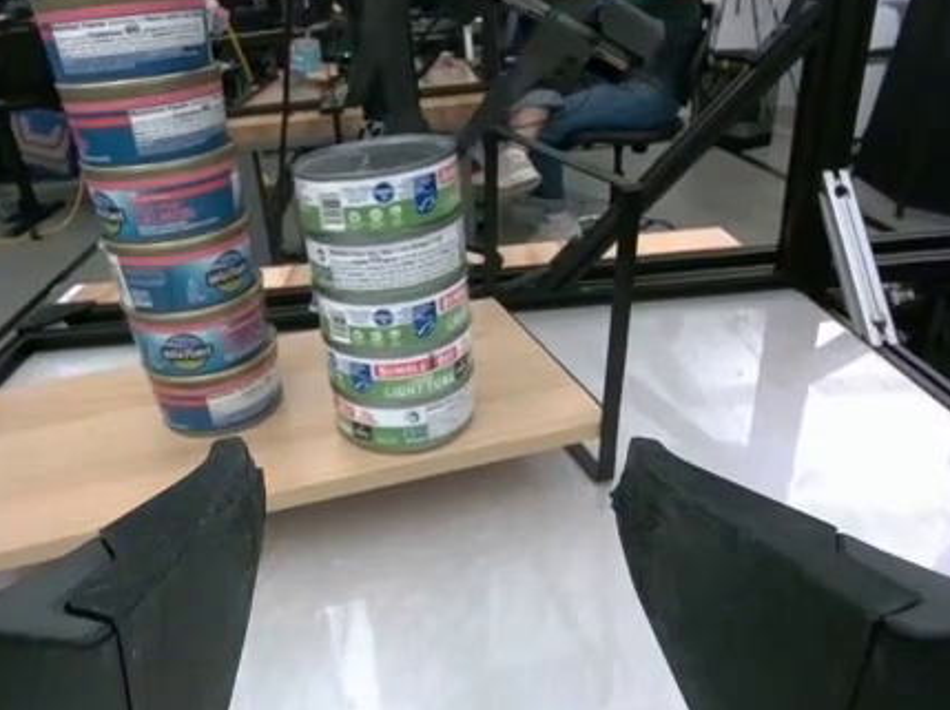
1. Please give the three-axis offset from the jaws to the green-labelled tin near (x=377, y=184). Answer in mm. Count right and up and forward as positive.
[-9, 17, 236]
